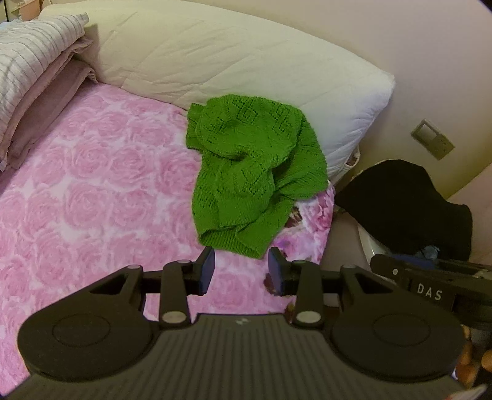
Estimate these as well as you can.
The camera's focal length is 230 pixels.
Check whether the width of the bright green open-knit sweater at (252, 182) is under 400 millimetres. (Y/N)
Y.

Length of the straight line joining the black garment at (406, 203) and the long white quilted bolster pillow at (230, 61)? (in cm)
54.9 centimetres.

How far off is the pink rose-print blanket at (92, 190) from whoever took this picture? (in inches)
17.9 inches.

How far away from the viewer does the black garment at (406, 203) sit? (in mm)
474 millimetres.

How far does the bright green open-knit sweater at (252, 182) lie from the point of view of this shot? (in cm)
41.1 centimetres.

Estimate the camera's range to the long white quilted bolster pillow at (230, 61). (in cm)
46.0 centimetres.

